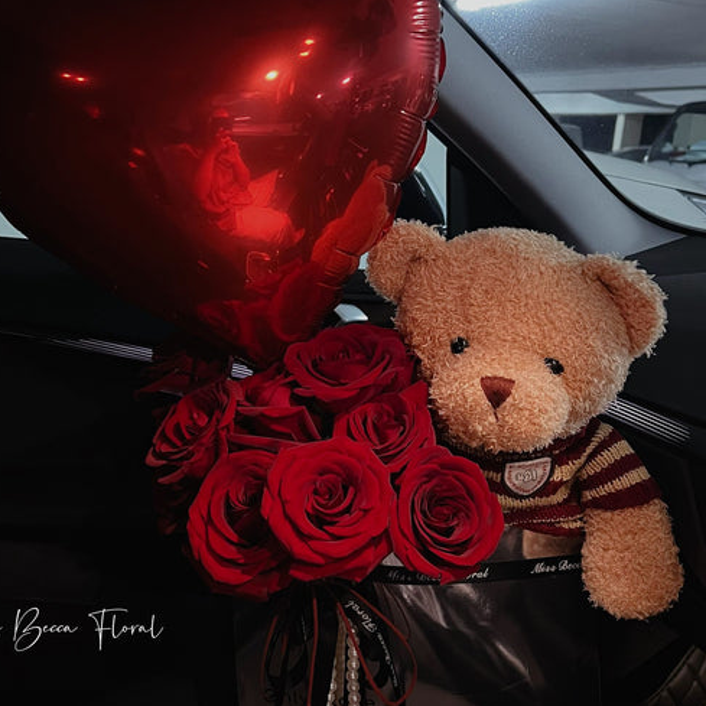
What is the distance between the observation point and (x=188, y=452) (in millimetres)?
753

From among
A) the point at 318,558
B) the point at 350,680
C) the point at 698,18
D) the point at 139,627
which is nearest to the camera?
the point at 318,558

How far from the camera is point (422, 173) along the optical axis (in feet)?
4.46

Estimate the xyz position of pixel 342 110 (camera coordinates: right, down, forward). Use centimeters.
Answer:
(-1, -19, 69)

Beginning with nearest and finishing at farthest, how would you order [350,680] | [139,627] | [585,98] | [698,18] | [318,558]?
1. [318,558]
2. [350,680]
3. [139,627]
4. [698,18]
5. [585,98]

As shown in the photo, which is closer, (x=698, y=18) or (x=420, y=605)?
(x=420, y=605)

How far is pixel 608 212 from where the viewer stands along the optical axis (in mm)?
1232

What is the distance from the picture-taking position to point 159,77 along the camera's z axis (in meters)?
0.70

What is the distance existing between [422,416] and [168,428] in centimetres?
23

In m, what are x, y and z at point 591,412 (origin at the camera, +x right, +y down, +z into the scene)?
(0.22, 0.05, 0.82)

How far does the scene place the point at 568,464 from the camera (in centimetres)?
85

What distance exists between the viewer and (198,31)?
2.28 feet

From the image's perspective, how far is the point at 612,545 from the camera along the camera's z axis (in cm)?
85

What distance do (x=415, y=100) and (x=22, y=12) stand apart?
33cm

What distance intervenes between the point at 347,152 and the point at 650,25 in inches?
504

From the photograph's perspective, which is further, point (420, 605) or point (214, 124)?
point (420, 605)

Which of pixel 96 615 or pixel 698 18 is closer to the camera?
pixel 96 615

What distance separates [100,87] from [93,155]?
0.17 feet

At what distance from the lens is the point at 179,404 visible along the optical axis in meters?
0.80

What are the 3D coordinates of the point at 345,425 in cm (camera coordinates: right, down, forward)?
(-1, 6, 74)

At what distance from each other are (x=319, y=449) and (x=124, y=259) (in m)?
0.24

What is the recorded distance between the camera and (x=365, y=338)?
2.66ft

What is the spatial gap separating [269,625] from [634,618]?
354 millimetres
